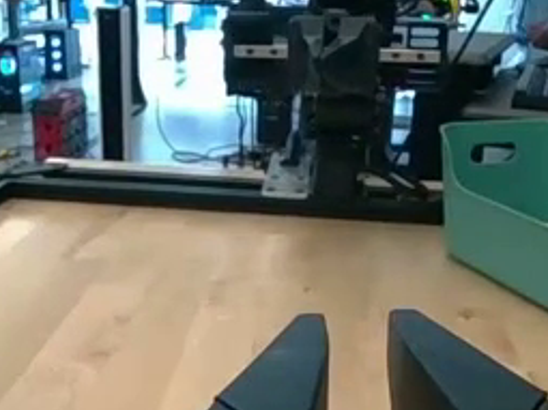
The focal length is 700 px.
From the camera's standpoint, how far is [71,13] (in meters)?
4.648

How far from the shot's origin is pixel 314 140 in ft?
2.493

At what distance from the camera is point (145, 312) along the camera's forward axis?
523 mm

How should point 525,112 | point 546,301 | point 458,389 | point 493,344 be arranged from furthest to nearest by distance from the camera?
1. point 525,112
2. point 546,301
3. point 493,344
4. point 458,389

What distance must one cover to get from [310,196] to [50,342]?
35.6 centimetres

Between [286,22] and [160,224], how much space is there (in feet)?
0.807

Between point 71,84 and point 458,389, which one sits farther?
point 71,84

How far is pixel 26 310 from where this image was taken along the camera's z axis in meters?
0.519

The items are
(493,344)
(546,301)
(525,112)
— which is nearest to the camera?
(493,344)

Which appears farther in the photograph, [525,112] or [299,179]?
[525,112]

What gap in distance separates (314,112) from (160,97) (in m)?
3.951

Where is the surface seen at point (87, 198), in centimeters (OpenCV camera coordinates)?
(-20.5, -0.7, 77.3)

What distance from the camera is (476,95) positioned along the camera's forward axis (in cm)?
113.7

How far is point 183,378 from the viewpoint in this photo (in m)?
0.439

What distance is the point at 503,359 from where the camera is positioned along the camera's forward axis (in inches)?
18.69

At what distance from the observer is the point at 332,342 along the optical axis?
0.489 meters

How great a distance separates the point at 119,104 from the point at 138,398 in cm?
333.8

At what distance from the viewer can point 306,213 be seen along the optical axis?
2.479 feet

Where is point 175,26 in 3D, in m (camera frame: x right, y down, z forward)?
(-0.619, -1.116, 4.433)

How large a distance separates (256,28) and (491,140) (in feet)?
0.873

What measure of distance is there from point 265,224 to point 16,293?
0.883 feet

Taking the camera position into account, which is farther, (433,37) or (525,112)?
(525,112)

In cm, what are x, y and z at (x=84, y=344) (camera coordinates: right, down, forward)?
(-12.9, 9.5, 47.4)
